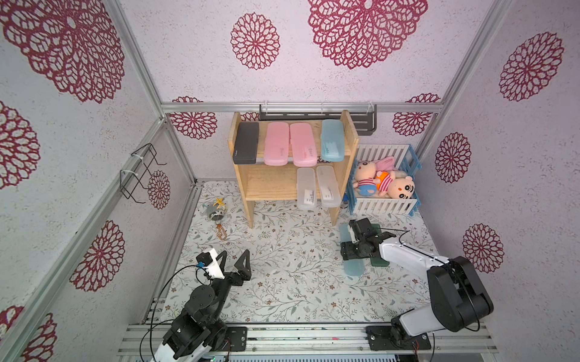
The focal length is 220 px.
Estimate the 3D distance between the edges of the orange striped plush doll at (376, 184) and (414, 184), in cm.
16.0
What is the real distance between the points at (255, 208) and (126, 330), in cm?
66.3
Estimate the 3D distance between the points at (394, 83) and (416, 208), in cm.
56.0
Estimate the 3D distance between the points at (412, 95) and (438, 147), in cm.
27.0
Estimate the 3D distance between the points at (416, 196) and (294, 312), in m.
0.741
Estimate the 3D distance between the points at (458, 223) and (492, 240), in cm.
16.2
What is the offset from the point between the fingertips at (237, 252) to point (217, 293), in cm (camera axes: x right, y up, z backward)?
-2.9, -8.5, 11.4
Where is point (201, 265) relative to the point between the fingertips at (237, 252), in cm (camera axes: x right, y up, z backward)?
-6.9, -0.4, 12.9
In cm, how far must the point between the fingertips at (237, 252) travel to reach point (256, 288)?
22.4
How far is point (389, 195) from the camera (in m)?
1.068
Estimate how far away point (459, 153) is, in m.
0.900
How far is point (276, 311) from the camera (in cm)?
81.5
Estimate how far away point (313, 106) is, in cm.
94.4
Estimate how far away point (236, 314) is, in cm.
80.6
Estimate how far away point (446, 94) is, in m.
0.918
